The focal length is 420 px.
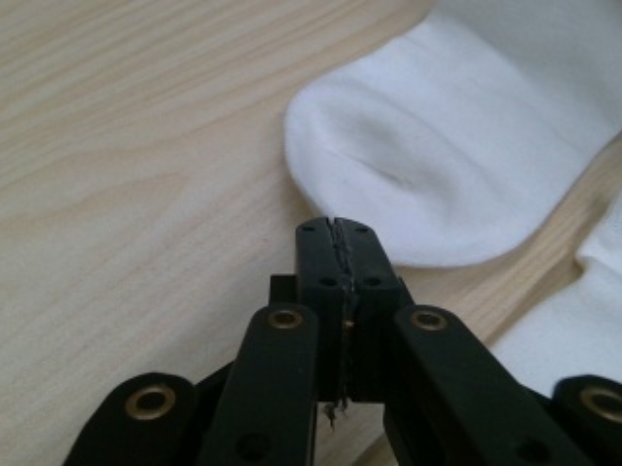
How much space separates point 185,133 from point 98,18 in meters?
0.066

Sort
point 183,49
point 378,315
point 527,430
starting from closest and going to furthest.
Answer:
point 527,430 → point 378,315 → point 183,49

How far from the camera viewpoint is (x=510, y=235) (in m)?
0.125

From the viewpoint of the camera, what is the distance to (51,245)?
0.387 feet

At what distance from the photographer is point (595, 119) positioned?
156 mm

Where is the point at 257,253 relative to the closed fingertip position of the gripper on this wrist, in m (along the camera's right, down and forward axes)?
(-0.021, -0.002, 0.009)

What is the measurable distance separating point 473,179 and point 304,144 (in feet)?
0.158

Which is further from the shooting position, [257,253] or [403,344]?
[257,253]

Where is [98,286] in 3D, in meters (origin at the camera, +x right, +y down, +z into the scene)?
(-0.059, 0.015, 0.114)

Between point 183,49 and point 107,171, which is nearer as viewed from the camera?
point 107,171

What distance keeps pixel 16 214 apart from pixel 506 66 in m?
0.177

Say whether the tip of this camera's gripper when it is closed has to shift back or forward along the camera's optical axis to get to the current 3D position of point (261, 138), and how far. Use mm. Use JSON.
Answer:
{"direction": "forward", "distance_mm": 26}

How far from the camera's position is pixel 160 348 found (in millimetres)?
109

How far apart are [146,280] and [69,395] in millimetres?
34

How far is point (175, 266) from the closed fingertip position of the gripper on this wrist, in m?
0.044

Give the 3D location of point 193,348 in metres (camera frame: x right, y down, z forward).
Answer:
(-0.031, 0.030, 0.110)

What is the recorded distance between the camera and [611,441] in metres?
0.052

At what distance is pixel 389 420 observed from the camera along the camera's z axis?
78 mm

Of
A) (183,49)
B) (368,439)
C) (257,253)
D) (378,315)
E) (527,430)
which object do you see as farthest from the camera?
(183,49)

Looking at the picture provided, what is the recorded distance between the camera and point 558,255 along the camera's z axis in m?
0.131

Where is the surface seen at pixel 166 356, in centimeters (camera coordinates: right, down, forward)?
(-3.8, 3.2, 10.8)

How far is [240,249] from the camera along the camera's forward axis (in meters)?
0.123

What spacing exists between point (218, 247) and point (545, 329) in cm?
9.1

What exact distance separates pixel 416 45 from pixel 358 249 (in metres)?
0.109

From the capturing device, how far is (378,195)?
4.52 inches

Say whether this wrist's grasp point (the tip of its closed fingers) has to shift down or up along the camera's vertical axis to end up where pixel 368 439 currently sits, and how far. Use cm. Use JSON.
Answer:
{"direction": "down", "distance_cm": 4.0}
